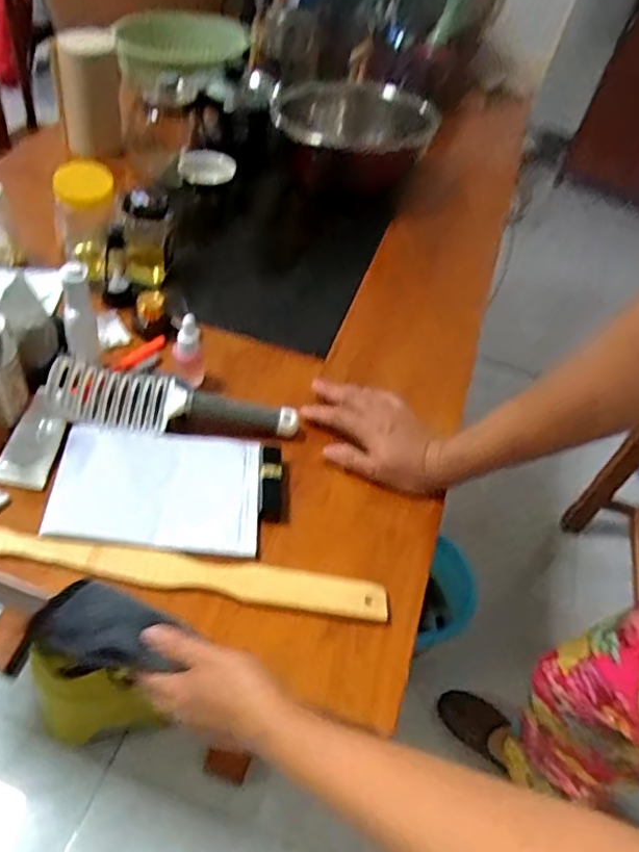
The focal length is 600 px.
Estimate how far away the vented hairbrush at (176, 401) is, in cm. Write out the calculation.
Opposite edges: (44, 385), (299, 432)
True size across the line of sight ≈ 26.5 cm
Size in the image = √((299 − 44)² + (432 − 385)²) = 259 px
Distance = focal length × true size / size in the image = 600 × 26.5 / 259 = 61.4 cm
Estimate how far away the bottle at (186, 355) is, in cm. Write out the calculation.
Opposite edges: (187, 313), (195, 388)
True size across the line of sight ≈ 8.1 cm
Size in the image = √((195 − 187)² + (388 − 313)²) = 75 px
Distance = focal length × true size / size in the image = 600 × 8.1 / 75 = 64.8 cm
